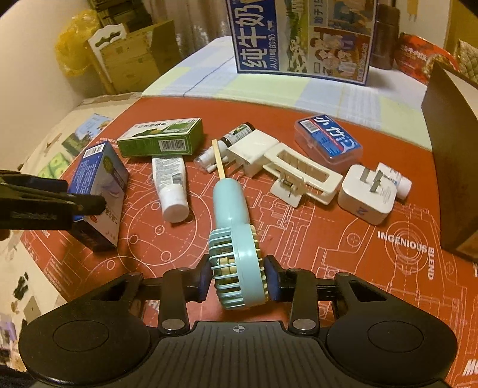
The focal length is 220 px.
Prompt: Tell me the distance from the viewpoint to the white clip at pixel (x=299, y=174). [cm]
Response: approx. 21.5 cm

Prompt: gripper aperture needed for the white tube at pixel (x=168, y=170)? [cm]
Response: approx. 3.1 cm

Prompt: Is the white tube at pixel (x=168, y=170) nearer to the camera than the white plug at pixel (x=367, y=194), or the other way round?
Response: the white plug

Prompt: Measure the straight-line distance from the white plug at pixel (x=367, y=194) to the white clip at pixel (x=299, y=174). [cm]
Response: approx. 7.2 cm

